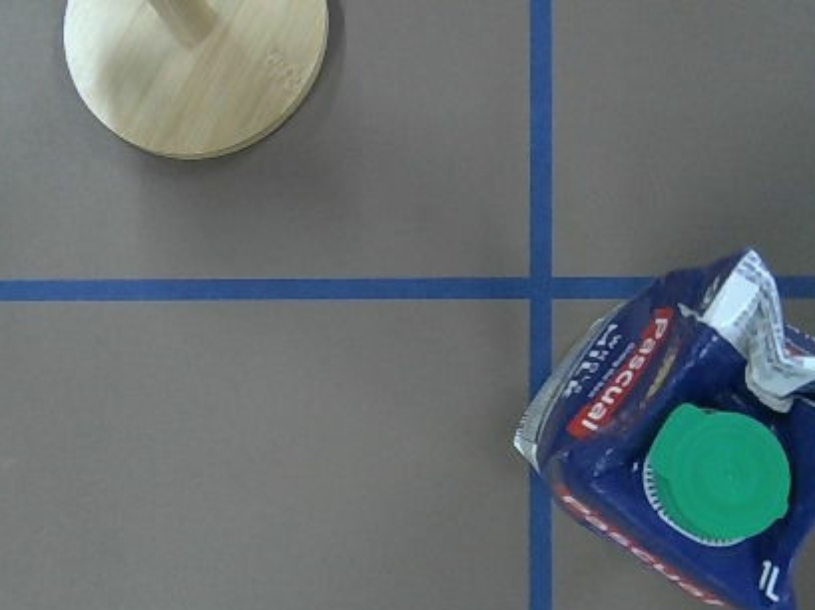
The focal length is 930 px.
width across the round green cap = 3 cm
